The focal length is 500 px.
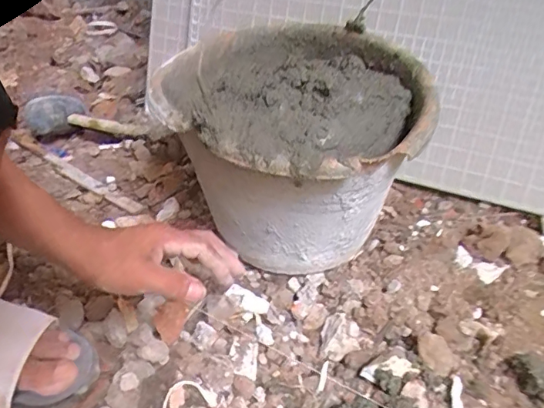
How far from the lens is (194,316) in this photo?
56.2 cm

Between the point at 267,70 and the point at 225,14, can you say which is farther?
the point at 225,14

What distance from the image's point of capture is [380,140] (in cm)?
48.7

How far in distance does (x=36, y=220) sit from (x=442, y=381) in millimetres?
381

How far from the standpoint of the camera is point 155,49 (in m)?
0.781

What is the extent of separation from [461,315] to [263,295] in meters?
0.212

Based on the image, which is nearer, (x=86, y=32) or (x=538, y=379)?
(x=538, y=379)

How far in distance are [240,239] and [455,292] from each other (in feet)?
0.771

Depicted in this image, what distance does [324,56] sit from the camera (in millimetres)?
586

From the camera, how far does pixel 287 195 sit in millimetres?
446

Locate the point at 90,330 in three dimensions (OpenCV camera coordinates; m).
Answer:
(-0.198, 0.138, 0.545)

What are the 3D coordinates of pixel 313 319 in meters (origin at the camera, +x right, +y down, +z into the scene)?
(0.046, 0.125, 0.544)

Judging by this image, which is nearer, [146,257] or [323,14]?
[146,257]

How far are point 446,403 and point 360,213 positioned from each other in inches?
7.47

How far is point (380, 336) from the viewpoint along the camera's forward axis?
0.514 meters

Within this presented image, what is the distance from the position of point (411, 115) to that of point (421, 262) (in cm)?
16.7

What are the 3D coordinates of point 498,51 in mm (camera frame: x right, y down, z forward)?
(263, -177, 580)

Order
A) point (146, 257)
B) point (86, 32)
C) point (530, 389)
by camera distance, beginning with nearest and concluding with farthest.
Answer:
point (146, 257)
point (530, 389)
point (86, 32)

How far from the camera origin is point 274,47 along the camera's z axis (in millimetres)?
609

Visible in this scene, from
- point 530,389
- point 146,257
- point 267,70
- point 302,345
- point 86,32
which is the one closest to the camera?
point 146,257

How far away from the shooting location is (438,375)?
45.9 centimetres

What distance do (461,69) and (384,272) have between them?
10.33 inches

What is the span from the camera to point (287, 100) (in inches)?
19.33
